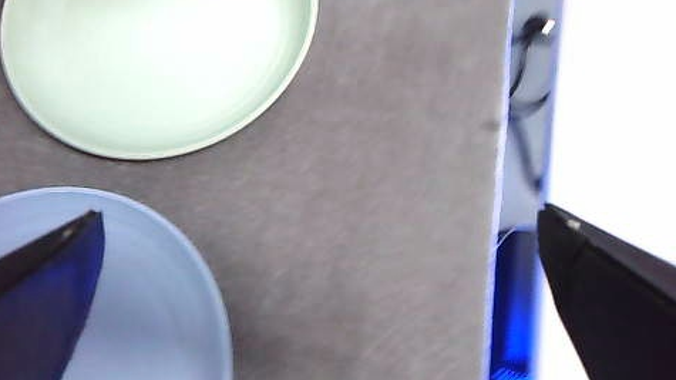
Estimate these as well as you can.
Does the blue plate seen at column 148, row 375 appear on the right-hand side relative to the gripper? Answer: No
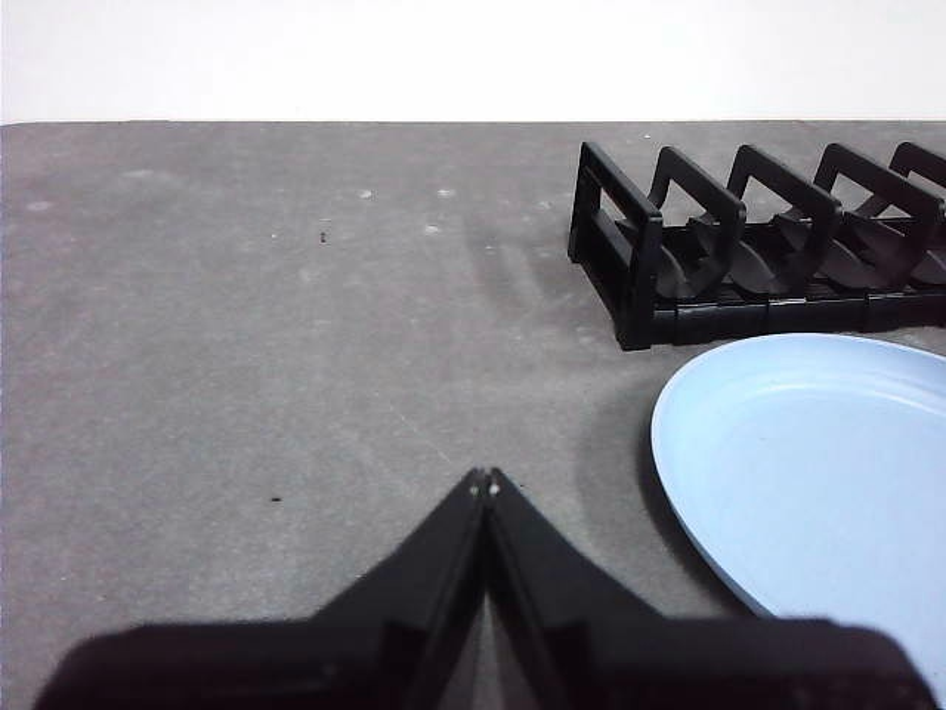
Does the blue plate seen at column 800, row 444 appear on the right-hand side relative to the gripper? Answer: Yes
